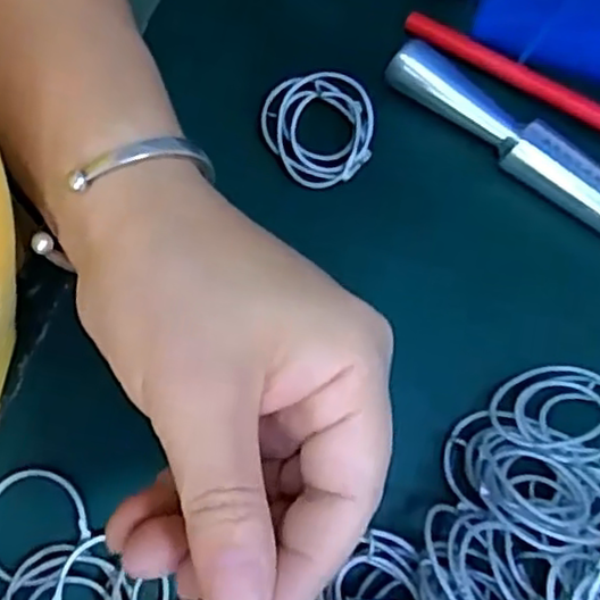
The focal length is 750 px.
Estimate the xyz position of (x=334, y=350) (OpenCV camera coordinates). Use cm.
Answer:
(0.7, 1.1, 18.4)

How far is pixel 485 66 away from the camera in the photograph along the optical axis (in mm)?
327

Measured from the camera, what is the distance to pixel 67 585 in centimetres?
27.0

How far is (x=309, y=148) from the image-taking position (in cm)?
32.0

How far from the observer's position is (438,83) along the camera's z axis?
0.315m

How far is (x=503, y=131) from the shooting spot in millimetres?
317

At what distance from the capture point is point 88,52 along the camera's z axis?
0.678 ft

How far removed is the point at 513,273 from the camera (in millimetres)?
327

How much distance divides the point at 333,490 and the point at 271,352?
0.118 ft

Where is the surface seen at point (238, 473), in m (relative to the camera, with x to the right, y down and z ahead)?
(-0.015, 0.039, 0.176)

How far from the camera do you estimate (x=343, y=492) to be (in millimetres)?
185

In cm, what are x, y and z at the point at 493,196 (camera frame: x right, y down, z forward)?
(8.0, -4.6, 33.1)

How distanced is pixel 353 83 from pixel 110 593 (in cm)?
21.9

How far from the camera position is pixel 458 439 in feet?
0.973

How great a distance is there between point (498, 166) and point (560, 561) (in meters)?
0.153
